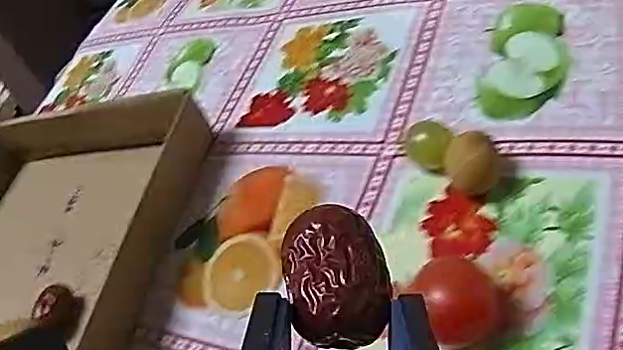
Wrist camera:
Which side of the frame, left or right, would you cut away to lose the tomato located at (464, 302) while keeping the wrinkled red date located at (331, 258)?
Right.
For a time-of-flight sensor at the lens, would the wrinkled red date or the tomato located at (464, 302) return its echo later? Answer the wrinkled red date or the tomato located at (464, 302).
The tomato.
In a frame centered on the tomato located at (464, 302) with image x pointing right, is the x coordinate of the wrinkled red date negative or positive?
Negative.
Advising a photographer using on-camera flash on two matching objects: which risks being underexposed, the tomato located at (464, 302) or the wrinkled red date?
The tomato.
